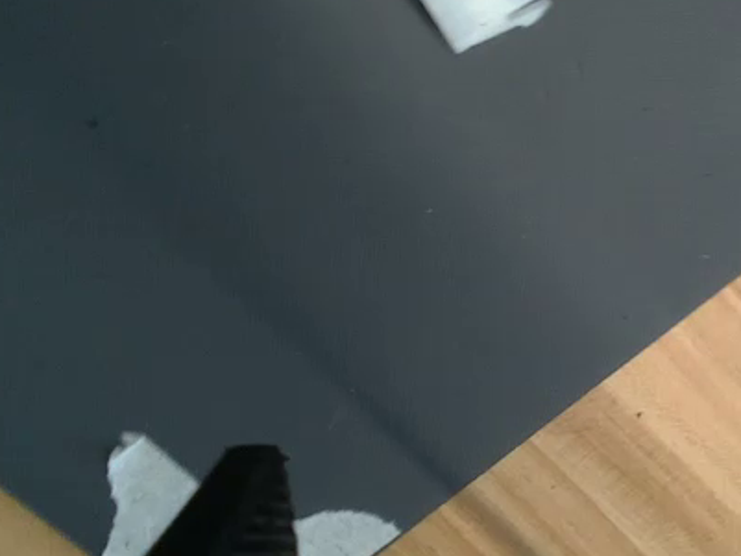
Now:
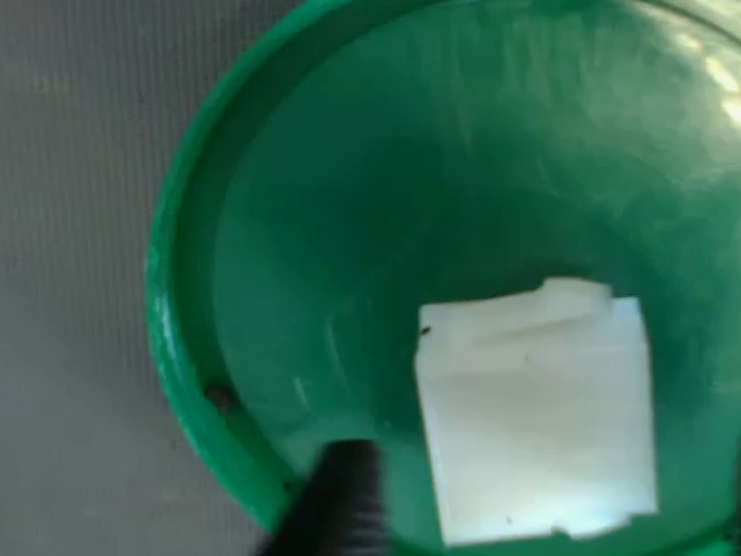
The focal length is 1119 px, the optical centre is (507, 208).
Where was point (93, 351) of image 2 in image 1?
out of view
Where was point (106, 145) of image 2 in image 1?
out of view
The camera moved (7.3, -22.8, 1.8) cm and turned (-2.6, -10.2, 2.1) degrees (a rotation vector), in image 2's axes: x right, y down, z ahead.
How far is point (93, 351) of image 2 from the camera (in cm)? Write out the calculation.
Match in image 1: out of view, so can't triangulate
Depth by eye ≈ 13.6 cm
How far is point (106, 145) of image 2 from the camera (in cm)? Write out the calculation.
Match in image 1: out of view, so can't triangulate
Depth by eye ≈ 12.5 cm
